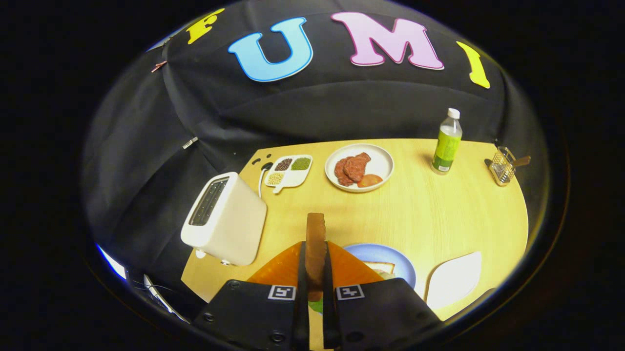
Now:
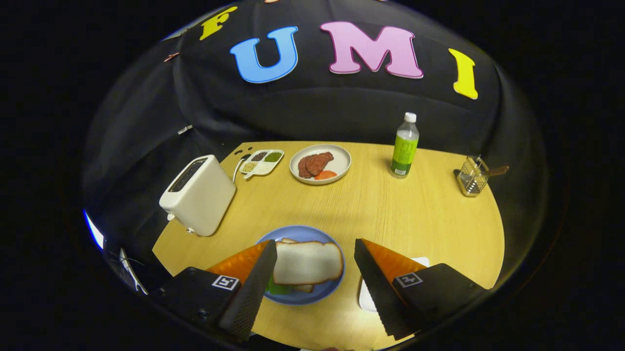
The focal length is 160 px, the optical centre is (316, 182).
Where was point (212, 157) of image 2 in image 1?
[234, 175]
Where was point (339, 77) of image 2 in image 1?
[362, 70]
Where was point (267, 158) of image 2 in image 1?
[294, 166]
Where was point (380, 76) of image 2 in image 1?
[403, 68]
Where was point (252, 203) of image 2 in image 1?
[292, 220]
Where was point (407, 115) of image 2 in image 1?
[450, 111]
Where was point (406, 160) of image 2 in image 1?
[450, 156]
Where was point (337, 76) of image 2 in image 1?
[359, 69]
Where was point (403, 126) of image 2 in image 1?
[446, 122]
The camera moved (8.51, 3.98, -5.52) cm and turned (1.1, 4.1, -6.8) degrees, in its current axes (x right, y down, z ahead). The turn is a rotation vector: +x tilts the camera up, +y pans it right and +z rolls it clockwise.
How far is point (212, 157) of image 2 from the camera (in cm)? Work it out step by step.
Same point in image 1: (234, 175)
Lens distortion: too large to triangulate
Depth ≈ 37.9 cm
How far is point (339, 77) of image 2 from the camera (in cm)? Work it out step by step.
Same point in image 1: (362, 70)
Lens distortion: too large to triangulate
Depth ≈ 46.5 cm
